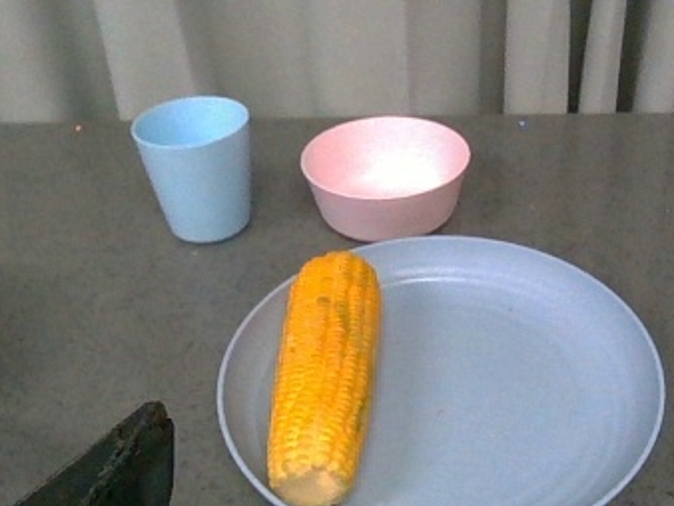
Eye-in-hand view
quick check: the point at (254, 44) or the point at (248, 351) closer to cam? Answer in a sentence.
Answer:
From the camera's viewpoint, the closer of the point at (254, 44) and the point at (248, 351) is the point at (248, 351).
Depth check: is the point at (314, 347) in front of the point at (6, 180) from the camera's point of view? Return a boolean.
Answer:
true
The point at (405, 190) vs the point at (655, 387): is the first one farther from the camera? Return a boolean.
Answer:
true
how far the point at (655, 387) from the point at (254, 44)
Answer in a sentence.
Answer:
As the crow flies, the point at (655, 387) to the point at (254, 44) is 0.488 meters.
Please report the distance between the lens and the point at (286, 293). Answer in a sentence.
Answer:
Relative to the camera, the point at (286, 293) sits at a depth of 0.465 meters.
